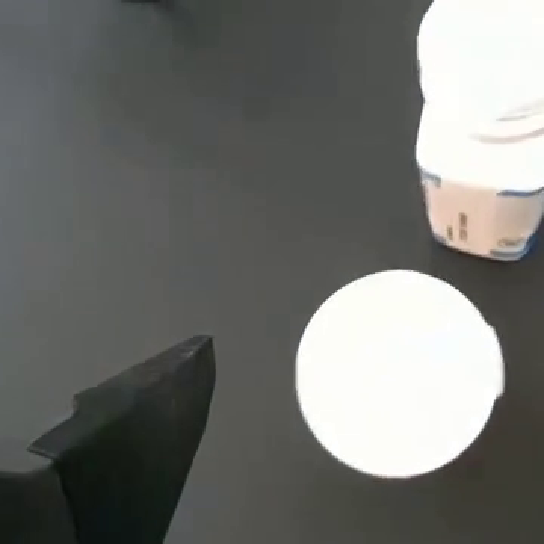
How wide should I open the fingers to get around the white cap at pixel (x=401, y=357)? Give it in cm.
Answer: 4.5cm
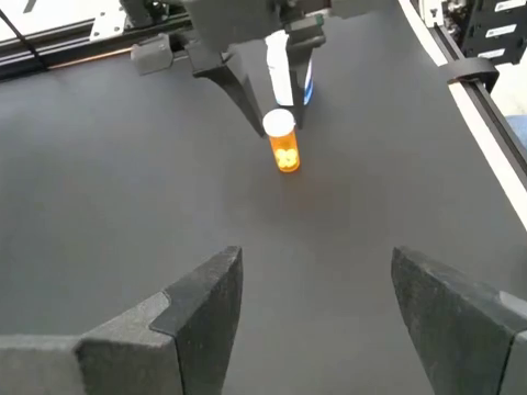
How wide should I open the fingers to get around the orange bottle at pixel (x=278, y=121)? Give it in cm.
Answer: 2.3cm
